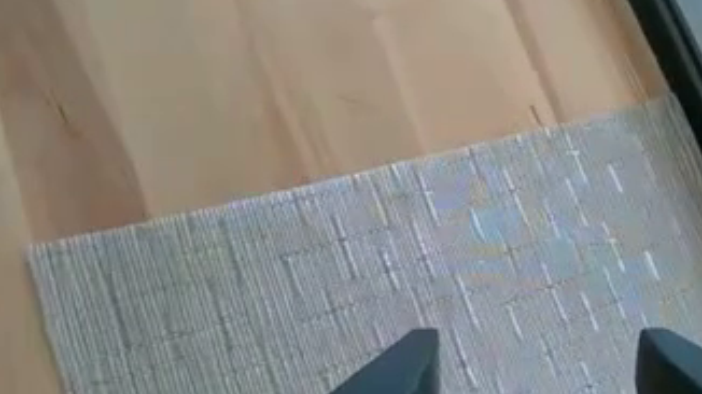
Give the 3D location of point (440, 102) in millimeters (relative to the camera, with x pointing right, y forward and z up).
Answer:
(49, 378, 51)

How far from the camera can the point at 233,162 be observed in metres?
0.337

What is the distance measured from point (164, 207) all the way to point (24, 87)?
0.252 ft

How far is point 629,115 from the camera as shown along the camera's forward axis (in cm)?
41.0

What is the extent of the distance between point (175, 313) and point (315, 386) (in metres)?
0.066

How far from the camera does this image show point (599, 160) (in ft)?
1.285

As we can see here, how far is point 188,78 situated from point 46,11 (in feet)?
0.214

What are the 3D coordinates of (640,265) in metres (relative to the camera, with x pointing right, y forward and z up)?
(0.164, 0.372, -0.039)

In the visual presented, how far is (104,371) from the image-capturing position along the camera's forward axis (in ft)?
0.958

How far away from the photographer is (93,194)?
0.317m

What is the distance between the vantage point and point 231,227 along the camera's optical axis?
0.326 metres

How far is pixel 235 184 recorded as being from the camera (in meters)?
0.334

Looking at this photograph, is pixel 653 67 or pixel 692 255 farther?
pixel 653 67

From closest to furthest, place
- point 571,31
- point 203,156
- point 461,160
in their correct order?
point 203,156, point 461,160, point 571,31

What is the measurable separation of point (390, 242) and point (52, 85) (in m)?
0.163

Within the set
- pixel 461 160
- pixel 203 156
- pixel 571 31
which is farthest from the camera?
pixel 571 31

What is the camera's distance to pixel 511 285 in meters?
0.348

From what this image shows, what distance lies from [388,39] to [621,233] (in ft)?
0.552

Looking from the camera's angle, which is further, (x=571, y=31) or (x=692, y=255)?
(x=571, y=31)

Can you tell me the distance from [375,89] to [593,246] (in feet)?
0.477

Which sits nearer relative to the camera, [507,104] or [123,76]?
[123,76]

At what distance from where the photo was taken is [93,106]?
0.332 metres

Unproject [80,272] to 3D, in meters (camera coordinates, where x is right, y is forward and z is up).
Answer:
(-0.107, 0.304, -0.031)
